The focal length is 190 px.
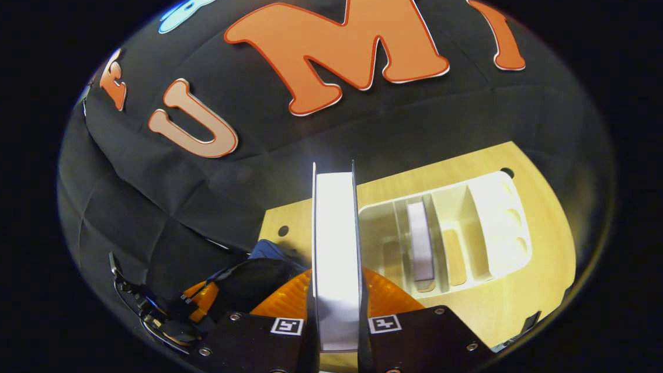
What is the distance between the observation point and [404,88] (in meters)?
0.326

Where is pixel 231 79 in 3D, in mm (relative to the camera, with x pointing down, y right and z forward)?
(-256, -209, 292)

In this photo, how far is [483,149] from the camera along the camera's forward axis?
19.84 inches

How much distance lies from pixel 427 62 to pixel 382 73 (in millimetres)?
104

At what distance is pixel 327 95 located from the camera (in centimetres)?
34.7

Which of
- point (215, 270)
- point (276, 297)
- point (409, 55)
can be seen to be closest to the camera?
point (276, 297)

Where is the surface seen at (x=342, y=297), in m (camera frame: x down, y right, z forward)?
(0.086, 0.008, 0.107)

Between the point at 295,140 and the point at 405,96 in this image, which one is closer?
the point at 405,96

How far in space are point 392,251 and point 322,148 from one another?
367mm

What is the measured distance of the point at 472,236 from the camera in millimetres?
329

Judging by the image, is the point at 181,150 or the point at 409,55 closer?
the point at 409,55

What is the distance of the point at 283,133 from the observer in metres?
0.444

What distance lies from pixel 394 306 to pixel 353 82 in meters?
0.390

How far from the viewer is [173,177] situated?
0.543 metres

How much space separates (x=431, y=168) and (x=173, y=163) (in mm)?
935

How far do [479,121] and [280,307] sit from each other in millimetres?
617

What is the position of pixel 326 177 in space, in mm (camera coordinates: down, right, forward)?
(-8, -4, 156)

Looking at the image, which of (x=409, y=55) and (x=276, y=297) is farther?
(x=409, y=55)

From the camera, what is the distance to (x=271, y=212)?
81.1 centimetres

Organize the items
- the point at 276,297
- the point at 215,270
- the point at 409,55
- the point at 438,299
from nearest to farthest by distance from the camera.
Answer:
the point at 276,297 < the point at 409,55 < the point at 438,299 < the point at 215,270

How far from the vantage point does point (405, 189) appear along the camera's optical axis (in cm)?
58.0

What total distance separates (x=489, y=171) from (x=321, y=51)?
2.011ft

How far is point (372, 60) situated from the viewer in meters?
0.268
